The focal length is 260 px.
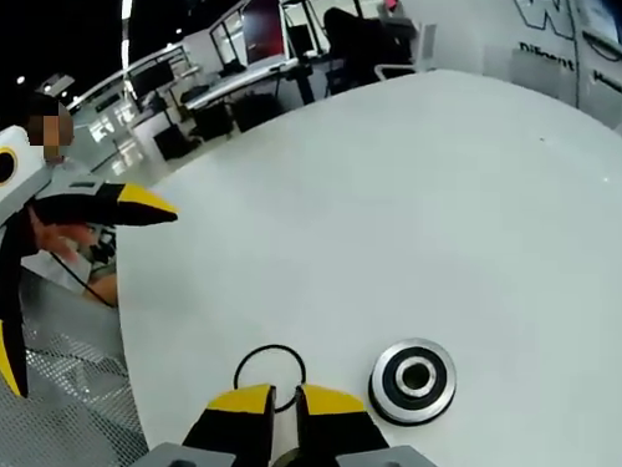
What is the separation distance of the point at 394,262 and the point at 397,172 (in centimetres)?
12.6

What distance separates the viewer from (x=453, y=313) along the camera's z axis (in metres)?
0.138

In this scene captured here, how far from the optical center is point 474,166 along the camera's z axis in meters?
0.251

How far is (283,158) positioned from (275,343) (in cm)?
26.5

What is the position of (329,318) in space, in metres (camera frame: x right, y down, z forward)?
(0.012, 0.052, 0.156)

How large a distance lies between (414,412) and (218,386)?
111 mm

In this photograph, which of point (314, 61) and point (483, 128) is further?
point (314, 61)

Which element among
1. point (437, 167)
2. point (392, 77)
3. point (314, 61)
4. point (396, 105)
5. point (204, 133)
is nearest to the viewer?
point (437, 167)

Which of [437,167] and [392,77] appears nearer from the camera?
[437,167]

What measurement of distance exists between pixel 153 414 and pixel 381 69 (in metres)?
1.920

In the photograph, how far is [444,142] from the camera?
0.995ft

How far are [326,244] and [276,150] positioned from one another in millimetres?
233

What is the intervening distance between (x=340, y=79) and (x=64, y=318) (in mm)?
2084

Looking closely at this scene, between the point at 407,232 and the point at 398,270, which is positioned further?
the point at 407,232

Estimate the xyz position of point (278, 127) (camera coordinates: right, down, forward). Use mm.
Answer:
(-60, -206, 480)

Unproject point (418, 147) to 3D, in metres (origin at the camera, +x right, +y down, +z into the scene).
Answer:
(0.137, -0.110, 0.302)

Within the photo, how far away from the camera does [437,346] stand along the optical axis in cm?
10.8

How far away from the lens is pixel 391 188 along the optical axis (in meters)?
0.245

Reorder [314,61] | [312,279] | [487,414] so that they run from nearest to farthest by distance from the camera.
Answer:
1. [487,414]
2. [312,279]
3. [314,61]

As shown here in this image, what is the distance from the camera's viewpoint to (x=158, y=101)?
2.808 m

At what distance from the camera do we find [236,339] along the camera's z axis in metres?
0.156

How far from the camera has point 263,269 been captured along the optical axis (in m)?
0.200

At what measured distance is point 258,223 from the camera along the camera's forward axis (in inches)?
9.72
